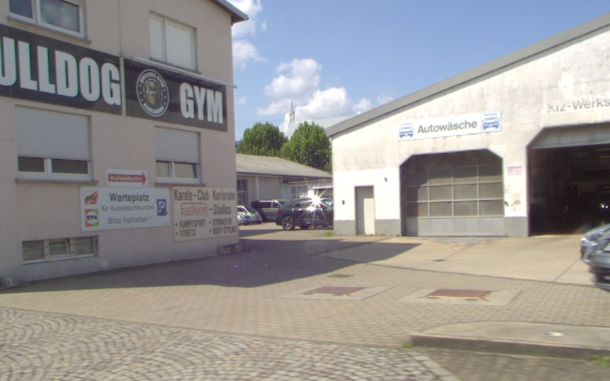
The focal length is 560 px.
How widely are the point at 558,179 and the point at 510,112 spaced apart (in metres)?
15.1

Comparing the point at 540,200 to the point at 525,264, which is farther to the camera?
the point at 540,200

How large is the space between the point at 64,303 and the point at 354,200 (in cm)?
1652

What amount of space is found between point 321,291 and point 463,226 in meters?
14.3

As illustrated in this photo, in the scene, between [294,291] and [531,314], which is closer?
[531,314]

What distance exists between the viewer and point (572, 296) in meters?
8.06

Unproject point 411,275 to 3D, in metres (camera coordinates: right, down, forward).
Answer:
(2.17, 1.68, 11.44)

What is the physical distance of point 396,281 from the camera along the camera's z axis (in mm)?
10542

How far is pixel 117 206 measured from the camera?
44.6 feet

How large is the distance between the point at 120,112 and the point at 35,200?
128 inches

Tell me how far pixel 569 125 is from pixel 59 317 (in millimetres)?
18209

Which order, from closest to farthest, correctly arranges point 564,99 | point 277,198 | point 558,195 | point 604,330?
point 604,330 < point 564,99 < point 558,195 < point 277,198

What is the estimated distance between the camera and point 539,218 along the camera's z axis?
22787mm

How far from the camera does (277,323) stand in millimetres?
6868

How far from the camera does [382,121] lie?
2343cm

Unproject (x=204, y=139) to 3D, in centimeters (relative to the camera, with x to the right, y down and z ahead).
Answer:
(-303, -144, 1674)

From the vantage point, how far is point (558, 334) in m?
5.32

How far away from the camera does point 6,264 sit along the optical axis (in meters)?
11.0

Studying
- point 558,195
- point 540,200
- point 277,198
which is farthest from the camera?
point 277,198

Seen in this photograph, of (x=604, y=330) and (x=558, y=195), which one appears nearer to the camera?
(x=604, y=330)

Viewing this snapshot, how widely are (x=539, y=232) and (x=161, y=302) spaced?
1800cm

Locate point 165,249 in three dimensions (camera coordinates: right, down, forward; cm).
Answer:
(-382, 155, 1503)

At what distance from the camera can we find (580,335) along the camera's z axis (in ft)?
17.1
